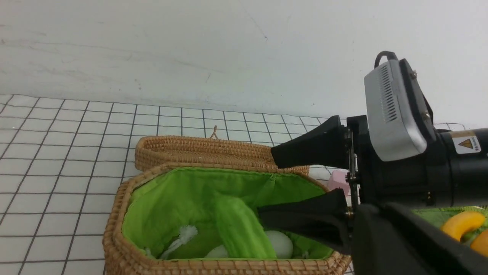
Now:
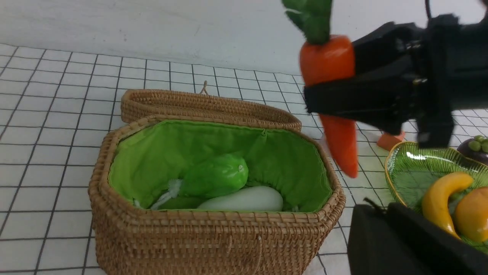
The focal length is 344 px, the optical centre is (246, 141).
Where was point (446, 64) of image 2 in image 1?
moved
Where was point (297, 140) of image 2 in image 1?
[305, 185]
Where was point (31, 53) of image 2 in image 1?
[51, 103]
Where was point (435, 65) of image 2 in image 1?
moved
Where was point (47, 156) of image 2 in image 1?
[63, 204]
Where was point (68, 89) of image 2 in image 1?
[85, 137]
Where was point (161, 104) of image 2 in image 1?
[173, 149]
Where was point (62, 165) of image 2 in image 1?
[77, 214]
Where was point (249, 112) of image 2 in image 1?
[258, 155]
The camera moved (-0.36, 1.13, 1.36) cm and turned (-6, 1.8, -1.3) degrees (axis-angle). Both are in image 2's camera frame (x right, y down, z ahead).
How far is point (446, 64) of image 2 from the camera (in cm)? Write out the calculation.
In image 1: it moved, so can't triangulate
Estimated depth ≈ 22.5 cm
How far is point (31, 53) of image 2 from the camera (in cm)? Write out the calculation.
In image 1: (51, 103)
Lens distortion: small
Corrected for the turn = (51, 103) rotated by (6, -1.8, 1.3) degrees = (34, 60)
Shift in y = 60 − 53 = 7 px, too small to triangulate
Estimated depth ≈ 66.3 cm
